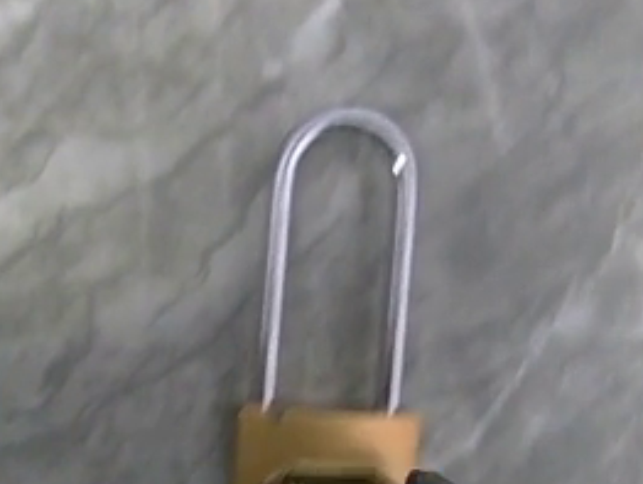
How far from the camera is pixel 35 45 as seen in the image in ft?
0.492

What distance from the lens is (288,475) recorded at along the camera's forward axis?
149 mm

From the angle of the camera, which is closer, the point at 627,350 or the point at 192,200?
the point at 192,200

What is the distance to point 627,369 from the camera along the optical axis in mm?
177

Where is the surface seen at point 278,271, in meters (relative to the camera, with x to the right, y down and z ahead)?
(-0.007, 0.005, 0.160)

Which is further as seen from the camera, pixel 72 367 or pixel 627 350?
pixel 627 350

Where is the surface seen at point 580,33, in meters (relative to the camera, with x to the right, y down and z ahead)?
(0.043, -0.035, 0.175)

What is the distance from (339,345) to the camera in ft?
0.534

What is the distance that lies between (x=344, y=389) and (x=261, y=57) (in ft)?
0.184

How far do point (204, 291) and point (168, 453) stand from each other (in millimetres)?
27

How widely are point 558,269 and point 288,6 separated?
0.064m

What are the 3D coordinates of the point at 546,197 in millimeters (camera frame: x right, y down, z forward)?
(38, -7, 173)

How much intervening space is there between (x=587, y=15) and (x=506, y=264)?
0.144 feet

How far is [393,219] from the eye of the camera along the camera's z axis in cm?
16.6

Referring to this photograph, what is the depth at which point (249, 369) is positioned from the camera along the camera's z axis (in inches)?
6.24

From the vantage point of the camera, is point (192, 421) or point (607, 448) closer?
point (192, 421)

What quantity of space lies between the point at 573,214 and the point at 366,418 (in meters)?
0.053

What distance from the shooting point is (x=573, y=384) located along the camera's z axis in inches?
6.87

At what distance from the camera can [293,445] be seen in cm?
14.9

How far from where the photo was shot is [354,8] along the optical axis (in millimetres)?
164

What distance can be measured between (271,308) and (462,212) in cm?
3.7
